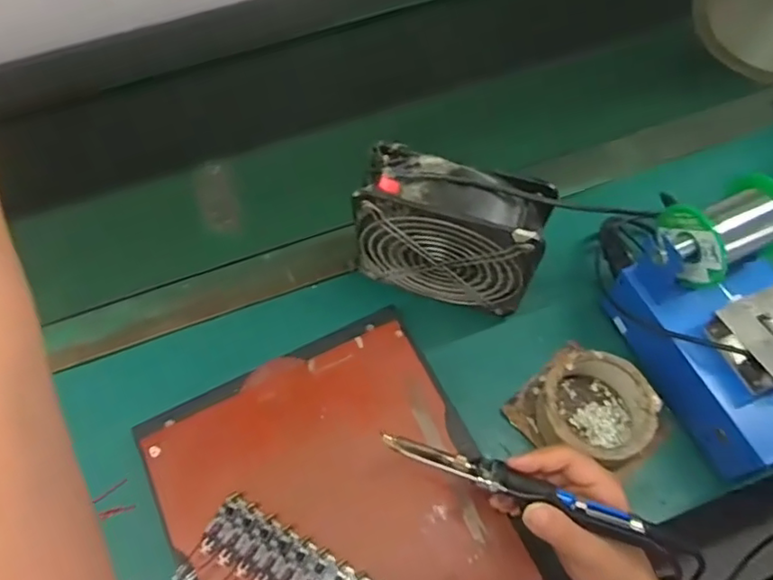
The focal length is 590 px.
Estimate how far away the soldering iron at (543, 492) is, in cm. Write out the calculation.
Opposite edges: (381, 434), (661, 546)
Actual size parallel to the image plane ≈ 20.5 cm
Size in the image = sqrt((661 - 381)^2 + (546 - 434)^2) = 302 px
Depth = focal length * actual size / size in the image = 590 * 20.5 / 302 = 40.0 cm
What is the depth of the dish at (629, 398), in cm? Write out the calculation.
Opposite edges: (542, 380), (659, 425)
Actual size parallel to the image plane ≈ 10.4 cm
Size in the image = sqrt((659 - 542)^2 + (425 - 380)^2) = 125 px
Depth = focal length * actual size / size in the image = 590 * 10.4 / 125 = 49.1 cm
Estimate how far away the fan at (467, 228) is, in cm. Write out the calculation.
Opposite edges: (351, 204), (544, 255)
Actual size parallel to the image plane ≈ 16.8 cm
Size in the image = sqrt((544 - 351)^2 + (255 - 204)^2) = 200 px
Depth = focal length * actual size / size in the image = 590 * 16.8 / 200 = 49.6 cm
